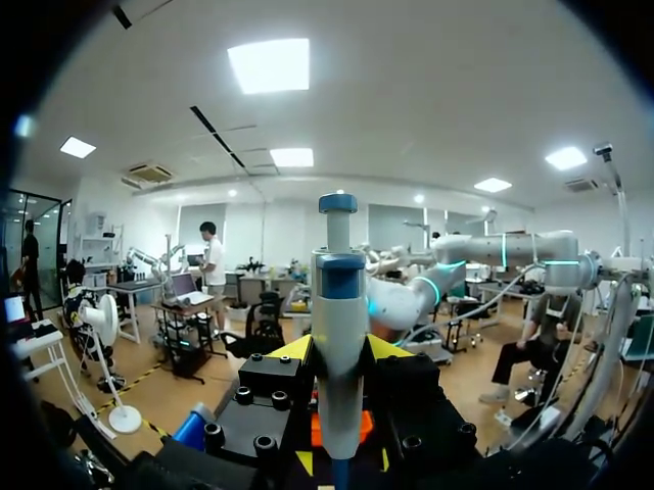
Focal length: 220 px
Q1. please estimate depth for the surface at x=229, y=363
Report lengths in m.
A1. 2.0 metres

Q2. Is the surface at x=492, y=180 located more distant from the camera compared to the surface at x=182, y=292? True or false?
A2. true

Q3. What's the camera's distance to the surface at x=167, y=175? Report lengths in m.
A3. 2.8 metres

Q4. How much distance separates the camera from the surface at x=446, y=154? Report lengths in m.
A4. 2.6 metres

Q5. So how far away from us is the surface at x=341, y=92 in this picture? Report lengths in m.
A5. 1.5 metres

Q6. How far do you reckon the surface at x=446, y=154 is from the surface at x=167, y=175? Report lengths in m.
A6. 4.6 metres

